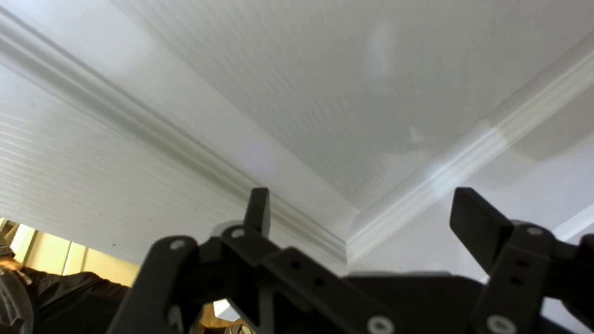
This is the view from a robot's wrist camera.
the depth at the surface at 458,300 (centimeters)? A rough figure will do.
9
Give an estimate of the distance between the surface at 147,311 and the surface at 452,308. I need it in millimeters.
74
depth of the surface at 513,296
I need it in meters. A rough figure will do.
0.08
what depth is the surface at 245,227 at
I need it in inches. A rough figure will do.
5
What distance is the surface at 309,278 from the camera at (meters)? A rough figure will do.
0.09
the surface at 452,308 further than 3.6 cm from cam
yes
